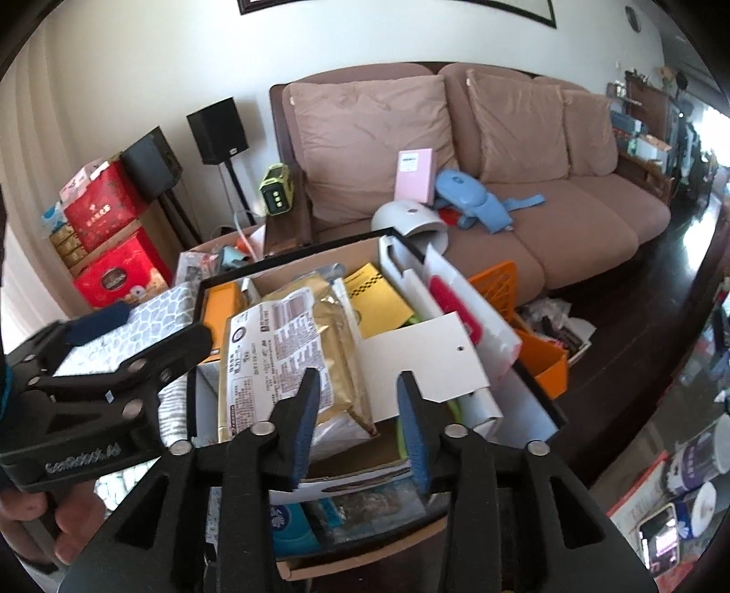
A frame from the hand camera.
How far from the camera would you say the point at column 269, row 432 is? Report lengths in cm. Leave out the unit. 7.4
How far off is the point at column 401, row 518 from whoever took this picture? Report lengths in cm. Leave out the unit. 17.1
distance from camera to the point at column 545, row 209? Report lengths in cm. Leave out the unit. 76.6
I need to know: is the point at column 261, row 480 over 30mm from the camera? yes
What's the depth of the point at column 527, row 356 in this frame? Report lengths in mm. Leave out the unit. 557
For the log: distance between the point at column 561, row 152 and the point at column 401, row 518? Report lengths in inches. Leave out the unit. 56.2
